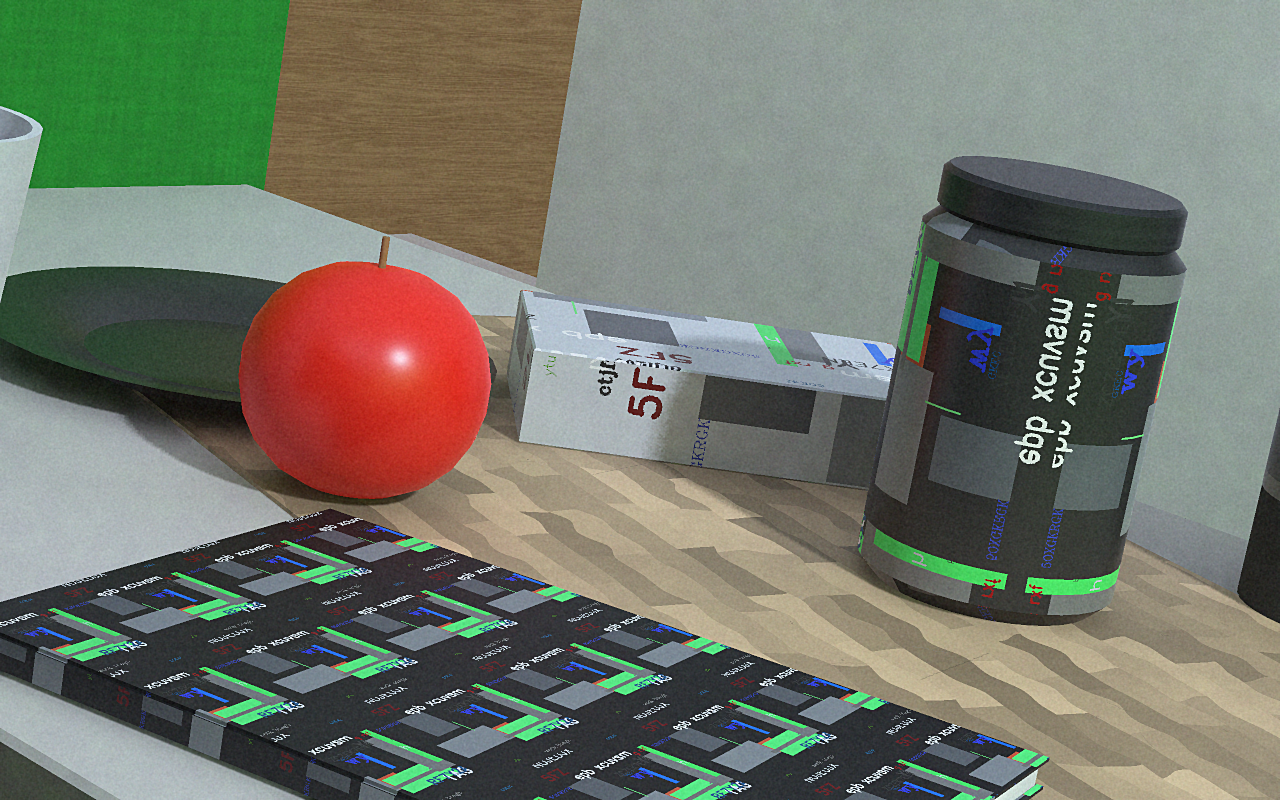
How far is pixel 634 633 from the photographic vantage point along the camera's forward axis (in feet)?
2.462

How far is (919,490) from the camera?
84.9 centimetres

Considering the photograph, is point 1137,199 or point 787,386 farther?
point 787,386

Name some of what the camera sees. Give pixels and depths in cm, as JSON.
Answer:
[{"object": "jar", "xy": [1023, 390], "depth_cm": 82.7}]

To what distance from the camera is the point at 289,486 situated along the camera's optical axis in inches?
33.98

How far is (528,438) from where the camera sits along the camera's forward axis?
96.3 cm

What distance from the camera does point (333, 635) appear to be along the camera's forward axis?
0.707m

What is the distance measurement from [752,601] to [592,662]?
0.118 meters

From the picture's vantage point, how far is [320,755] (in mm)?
626

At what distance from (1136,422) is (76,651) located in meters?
0.355

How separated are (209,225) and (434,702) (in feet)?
2.033

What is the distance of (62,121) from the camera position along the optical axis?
1267mm

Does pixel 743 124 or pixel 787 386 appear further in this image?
pixel 743 124

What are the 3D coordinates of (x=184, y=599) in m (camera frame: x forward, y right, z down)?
(0.714, -0.123, 0.054)

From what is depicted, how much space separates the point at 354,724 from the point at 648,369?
333 mm

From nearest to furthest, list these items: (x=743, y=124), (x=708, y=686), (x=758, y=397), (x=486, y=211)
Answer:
(x=708, y=686) < (x=758, y=397) < (x=743, y=124) < (x=486, y=211)

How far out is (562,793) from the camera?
24.76 inches

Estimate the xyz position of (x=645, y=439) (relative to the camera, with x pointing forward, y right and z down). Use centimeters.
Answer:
(96.7, 0.2, 1.4)
